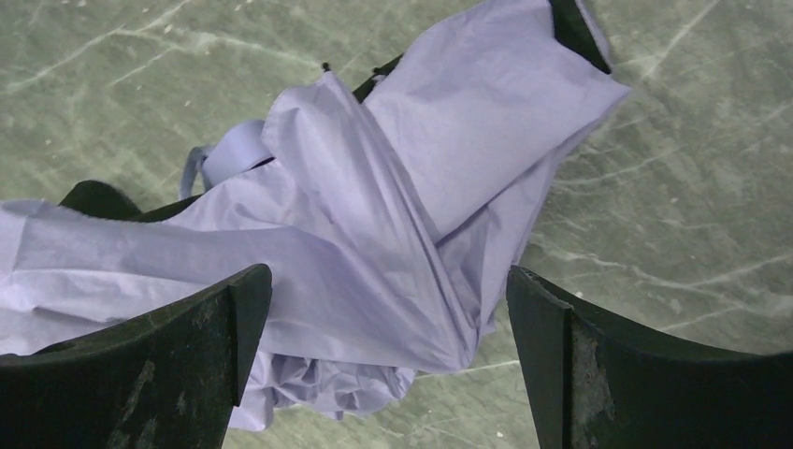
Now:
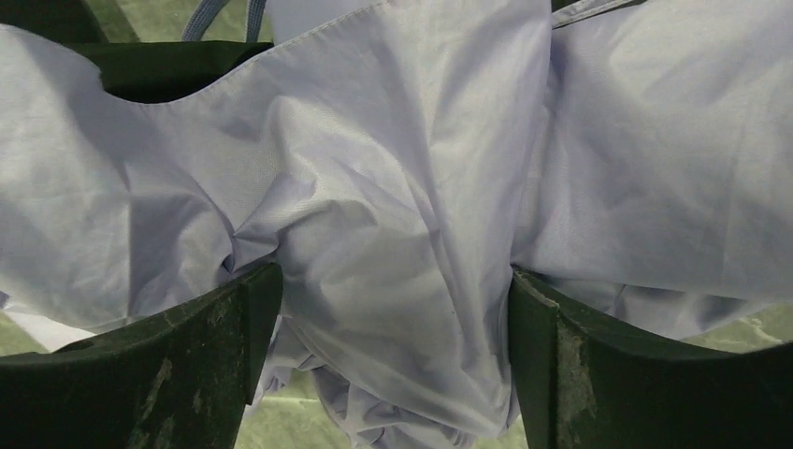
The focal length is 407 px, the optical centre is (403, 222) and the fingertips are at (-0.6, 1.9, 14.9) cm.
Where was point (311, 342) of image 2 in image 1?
[292, 338]
